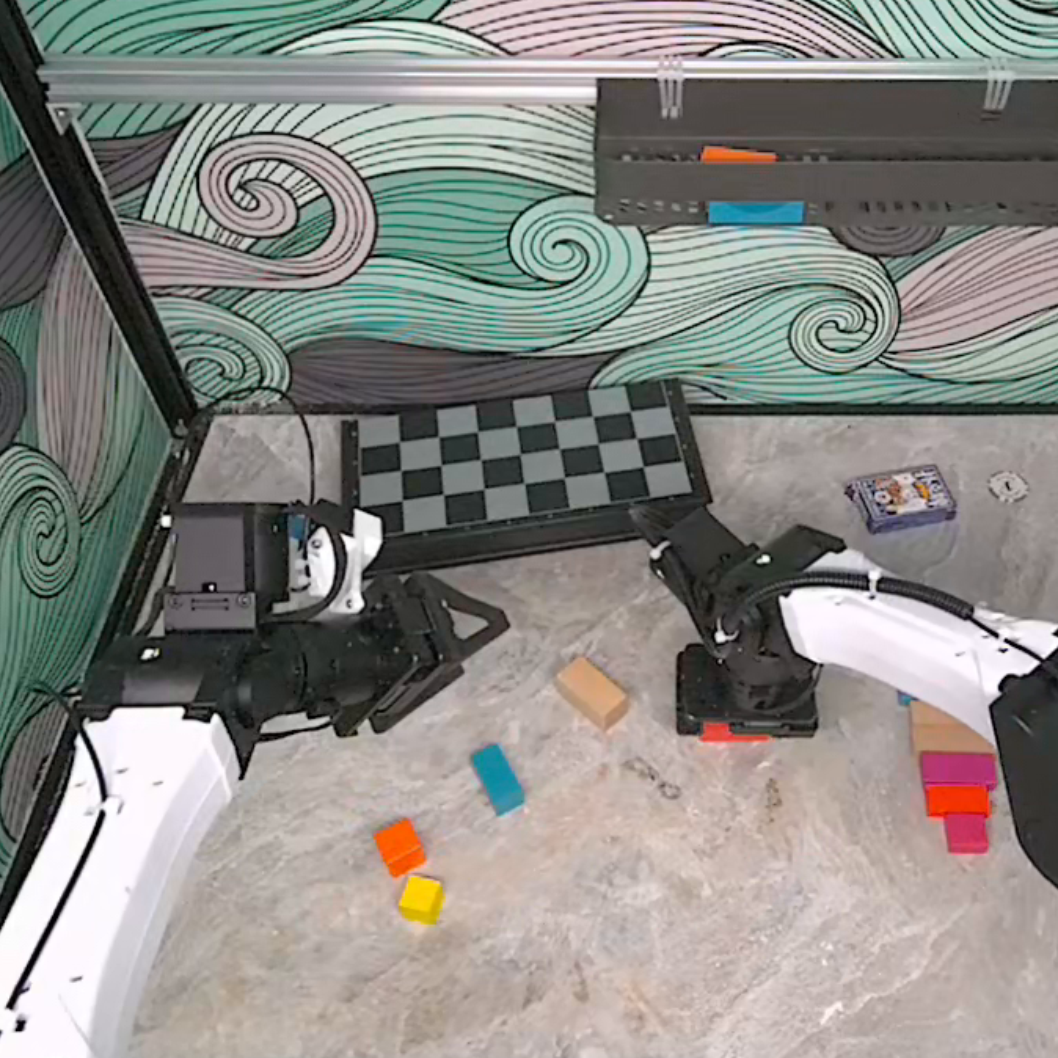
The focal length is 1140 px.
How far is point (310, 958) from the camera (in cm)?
86.5
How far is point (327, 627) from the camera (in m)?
0.691
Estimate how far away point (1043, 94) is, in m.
0.963
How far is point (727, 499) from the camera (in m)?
1.162
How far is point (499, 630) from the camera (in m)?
0.770
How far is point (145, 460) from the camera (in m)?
1.210
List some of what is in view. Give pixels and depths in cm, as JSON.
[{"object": "teal small block", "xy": [504, 788], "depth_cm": 94.0}, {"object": "orange cube block", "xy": [399, 846], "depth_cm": 89.6}]
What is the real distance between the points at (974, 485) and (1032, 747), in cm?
64.1
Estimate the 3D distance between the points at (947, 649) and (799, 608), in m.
0.117
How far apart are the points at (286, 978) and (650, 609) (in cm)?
42.9
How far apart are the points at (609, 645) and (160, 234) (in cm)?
59.6
